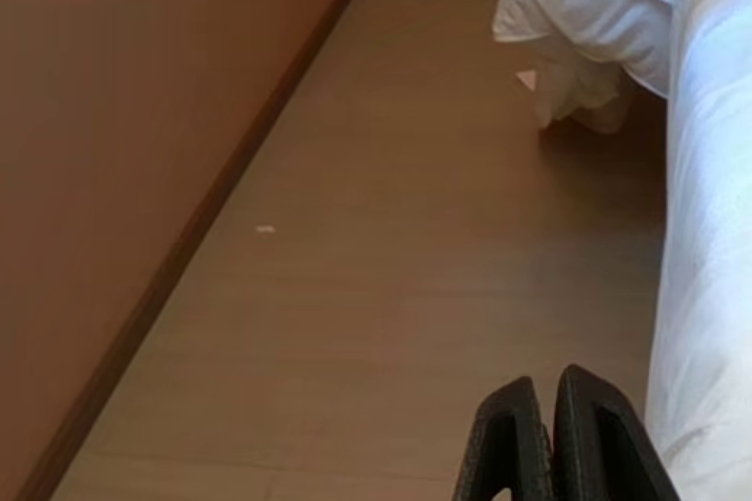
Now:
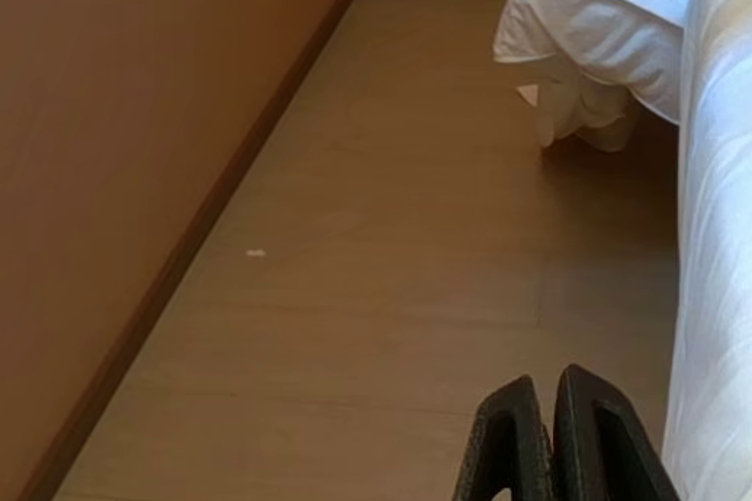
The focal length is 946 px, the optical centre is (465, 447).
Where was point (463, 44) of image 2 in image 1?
[462, 33]
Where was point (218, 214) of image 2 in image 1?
[228, 192]
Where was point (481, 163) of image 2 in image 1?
[481, 144]
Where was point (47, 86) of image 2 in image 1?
[68, 62]
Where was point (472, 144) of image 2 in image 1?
[473, 126]
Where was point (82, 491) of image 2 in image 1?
[101, 449]
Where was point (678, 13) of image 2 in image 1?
out of view
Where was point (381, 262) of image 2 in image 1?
[385, 237]
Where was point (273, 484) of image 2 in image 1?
[284, 442]
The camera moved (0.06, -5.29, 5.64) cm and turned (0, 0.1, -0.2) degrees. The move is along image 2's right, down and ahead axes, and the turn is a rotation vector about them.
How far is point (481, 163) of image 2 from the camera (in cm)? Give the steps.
Match in image 1: (481, 144)
Lens distortion: small
Corrected for the turn = (481, 144) rotated by (0, -0.1, 0.2) degrees = (480, 144)
Parallax in y = 144 - 163 = -19 px
Pixels from centre = 144 - 447 = -303 px
Depth = (focal length * move down - pixels from centre * move ahead) / parallax = (946 * (-5.29) - (-303) * 5.64) / (-19) = (-5004.34 - (-1708.92)) / (-19) = -3295.42 / (-19) = 173.4 cm
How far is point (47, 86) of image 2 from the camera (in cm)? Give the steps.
Match in image 1: (68, 62)
Lens distortion: small
Corrected for the turn = (68, 62) rotated by (0, -0.1, 0.2) degrees = (67, 60)
Parallax in y = 60 - 86 = -26 px
Pixels from centre = 60 - 447 = -387 px
Depth = (focal length * move down - pixels from centre * move ahead) / parallax = (946 * (-5.29) - (-387) * 5.64) / (-26) = (-5004.34 - (-2182.68)) / (-26) = -2821.66 / (-26) = 108.5 cm
